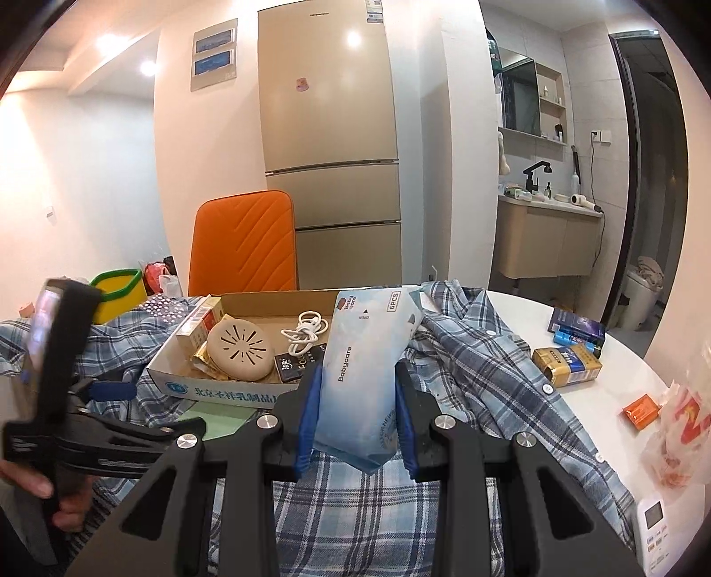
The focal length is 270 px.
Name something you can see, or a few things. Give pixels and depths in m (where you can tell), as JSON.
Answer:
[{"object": "cardboard tray", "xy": [173, 381], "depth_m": 0.229}, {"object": "orange chair", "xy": [244, 244], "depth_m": 0.659}, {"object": "dark box", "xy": [575, 328], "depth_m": 0.295}, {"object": "plastic bag", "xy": [680, 439]}, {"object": "pale blue Babycare wipes pack", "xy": [365, 355], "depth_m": 0.113}, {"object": "blue plaid shirt", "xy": [480, 373], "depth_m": 0.233}]

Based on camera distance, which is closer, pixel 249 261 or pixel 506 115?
pixel 249 261

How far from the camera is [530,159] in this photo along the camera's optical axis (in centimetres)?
133.1

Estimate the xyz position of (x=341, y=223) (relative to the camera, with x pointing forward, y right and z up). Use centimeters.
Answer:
(104.2, -5.3, 29.8)

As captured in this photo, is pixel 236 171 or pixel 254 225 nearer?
pixel 254 225

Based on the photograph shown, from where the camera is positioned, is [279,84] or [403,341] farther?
[279,84]

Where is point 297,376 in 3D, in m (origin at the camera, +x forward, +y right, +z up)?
(0.257, -0.057, -0.076)

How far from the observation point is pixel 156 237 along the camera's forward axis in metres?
2.625

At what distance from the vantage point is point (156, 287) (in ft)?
7.540

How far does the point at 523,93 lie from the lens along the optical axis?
108.3 centimetres

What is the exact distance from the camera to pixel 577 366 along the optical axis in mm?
222

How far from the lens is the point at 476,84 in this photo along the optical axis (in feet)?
2.712

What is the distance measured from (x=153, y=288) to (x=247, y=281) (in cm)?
247.1

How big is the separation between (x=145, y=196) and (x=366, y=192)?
2.959 m

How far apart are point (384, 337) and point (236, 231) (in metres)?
0.663

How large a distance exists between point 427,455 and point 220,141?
1.743m

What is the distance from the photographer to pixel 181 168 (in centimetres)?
130.7

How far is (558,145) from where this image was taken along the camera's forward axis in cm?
126.5
